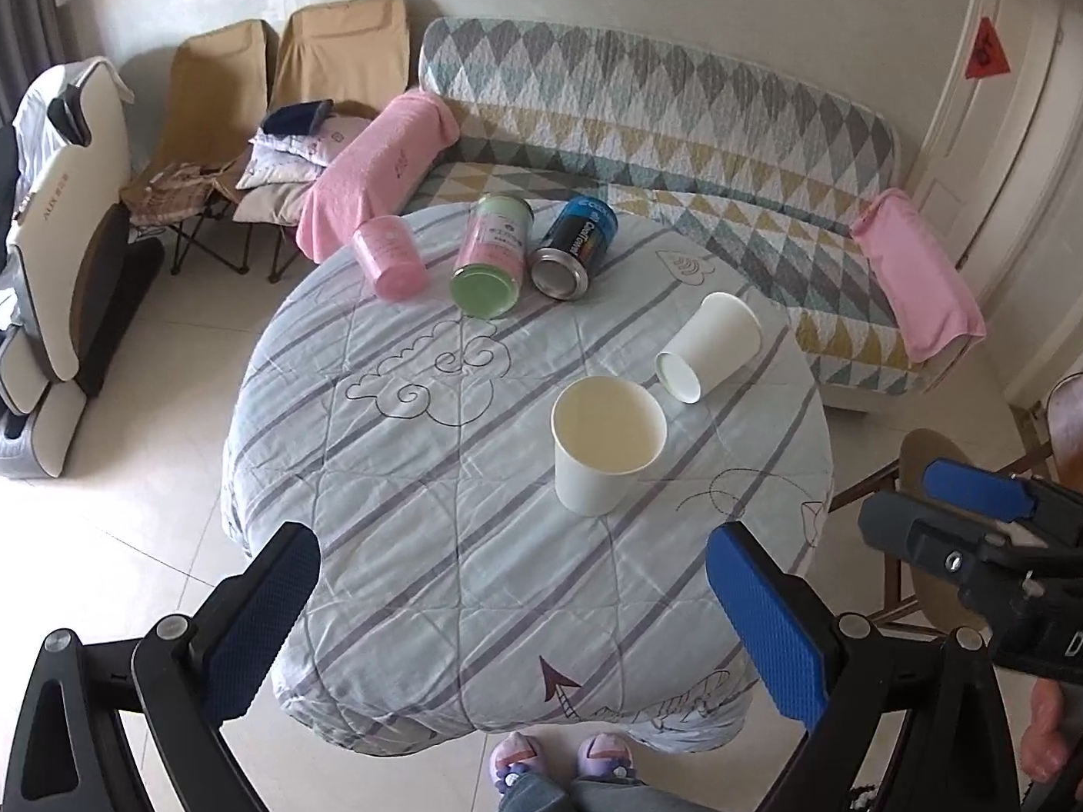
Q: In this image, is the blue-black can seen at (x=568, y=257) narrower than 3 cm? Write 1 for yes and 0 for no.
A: 0
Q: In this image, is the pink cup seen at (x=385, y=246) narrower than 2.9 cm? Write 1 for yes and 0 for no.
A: 0
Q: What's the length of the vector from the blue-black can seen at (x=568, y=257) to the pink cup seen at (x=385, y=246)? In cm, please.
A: About 17.7 cm.
